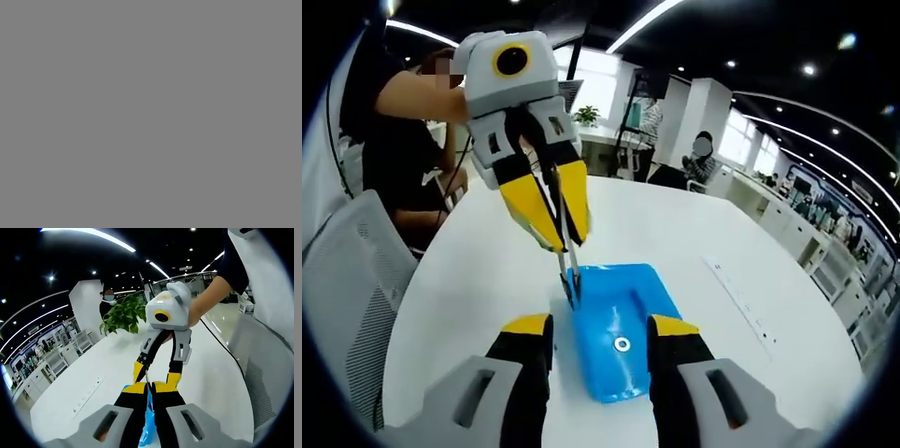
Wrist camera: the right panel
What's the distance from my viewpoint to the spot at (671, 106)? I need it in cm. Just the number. 378.9
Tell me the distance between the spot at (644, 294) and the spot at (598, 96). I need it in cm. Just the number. 442.2
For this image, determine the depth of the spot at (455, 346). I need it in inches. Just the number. 5.9
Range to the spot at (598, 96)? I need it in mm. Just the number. 3566
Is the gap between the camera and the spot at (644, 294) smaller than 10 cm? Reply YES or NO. NO
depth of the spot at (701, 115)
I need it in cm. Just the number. 316.9
